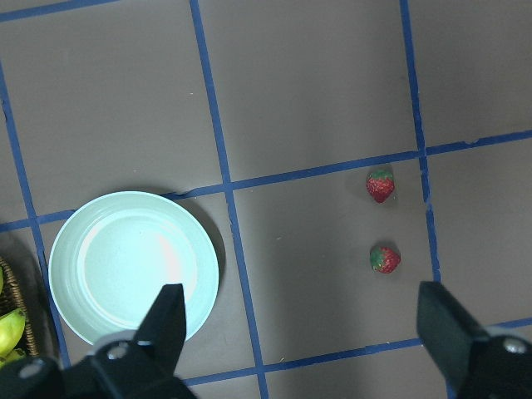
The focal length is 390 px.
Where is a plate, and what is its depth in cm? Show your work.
Pixel: (130, 243)
Edges: (49, 270), (216, 262)
Size in the image = √((216 - 49)² + (270 - 262)²) = 167 px
Physical size ≈ 18.6 cm
Distance from the camera = focal length · physical size / size in the image = 390 · 18.6 / 167 = 43.4 cm
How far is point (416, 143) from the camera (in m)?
0.46
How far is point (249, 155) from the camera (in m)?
0.45
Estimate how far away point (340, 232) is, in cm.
46.4
